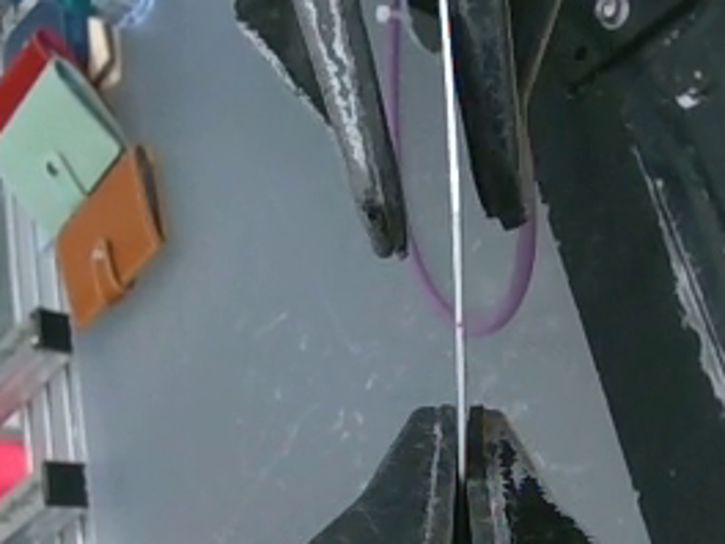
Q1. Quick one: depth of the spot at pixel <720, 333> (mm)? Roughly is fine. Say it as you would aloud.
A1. Three hundred sixty-one millimetres

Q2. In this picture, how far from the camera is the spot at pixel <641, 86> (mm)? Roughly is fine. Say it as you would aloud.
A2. Four hundred two millimetres

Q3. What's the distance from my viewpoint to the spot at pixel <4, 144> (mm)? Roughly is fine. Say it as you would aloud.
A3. Seven hundred fifty-six millimetres

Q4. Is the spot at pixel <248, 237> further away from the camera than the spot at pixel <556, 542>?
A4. Yes

